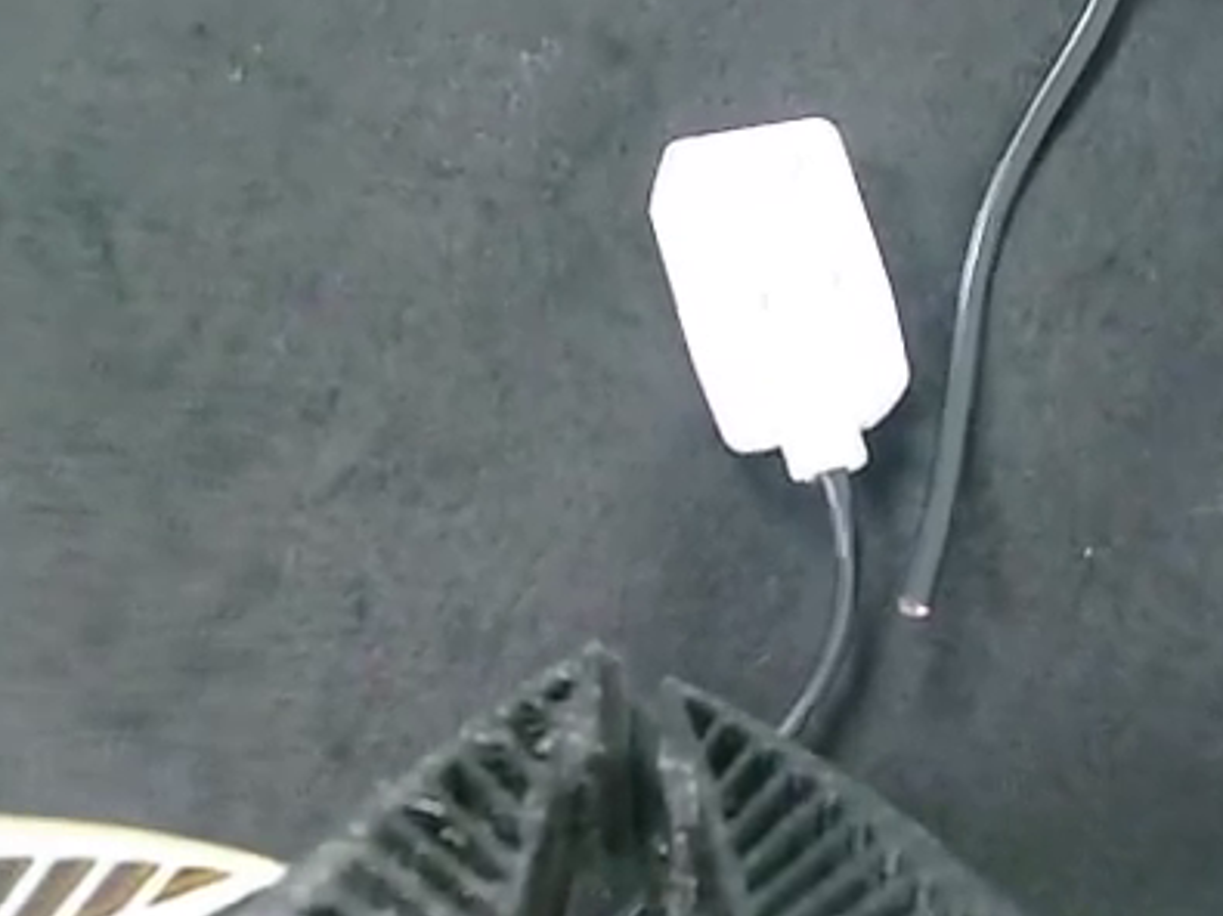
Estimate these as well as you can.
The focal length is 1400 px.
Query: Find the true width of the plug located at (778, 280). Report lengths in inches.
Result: 1.2in
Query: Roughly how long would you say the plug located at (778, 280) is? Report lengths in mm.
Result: 52mm
